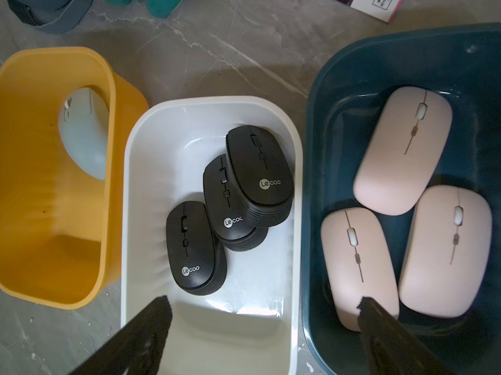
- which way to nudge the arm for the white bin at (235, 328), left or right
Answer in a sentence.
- To bring the tool in line with the white bin at (235, 328), nudge it left.
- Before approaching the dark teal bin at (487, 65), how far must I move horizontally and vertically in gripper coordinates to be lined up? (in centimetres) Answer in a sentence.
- The sideways and vertical offset from the gripper's axis to the dark teal bin at (487, 65) is 17.2 centimetres to the right and 9.4 centimetres up.
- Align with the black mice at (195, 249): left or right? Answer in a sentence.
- Relative to the gripper, the black mice at (195, 249) is on the left.
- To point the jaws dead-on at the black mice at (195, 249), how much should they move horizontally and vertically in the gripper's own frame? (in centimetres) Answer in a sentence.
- To line the gripper up with the black mice at (195, 249) in its own frame, it should move 6.5 centimetres to the left and 6.4 centimetres down.
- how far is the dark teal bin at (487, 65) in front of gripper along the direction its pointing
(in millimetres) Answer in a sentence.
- To be level with the dark teal bin at (487, 65), the gripper must still advance 119 millimetres.
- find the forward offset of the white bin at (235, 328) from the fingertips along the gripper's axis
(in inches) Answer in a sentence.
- Moving straight along its axis, the tool tip reaches the level of the white bin at (235, 328) after 3.4 inches.
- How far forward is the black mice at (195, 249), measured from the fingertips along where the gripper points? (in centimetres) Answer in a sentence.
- In the pointing direction, the distance still to close between the jaws and the black mice at (195, 249) is 10.7 centimetres.
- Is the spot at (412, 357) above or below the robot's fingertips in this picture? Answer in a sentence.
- The spot at (412, 357) appears below the robot's fingertips in the picture.
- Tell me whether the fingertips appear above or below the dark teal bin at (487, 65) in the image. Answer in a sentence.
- In the image, the fingertips are below the dark teal bin at (487, 65).
